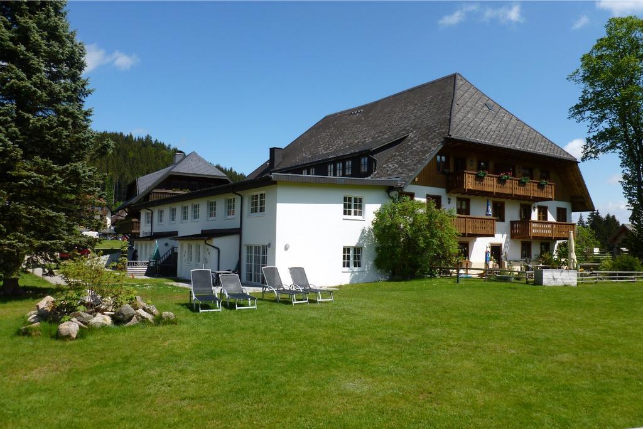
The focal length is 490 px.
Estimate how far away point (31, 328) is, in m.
9.844
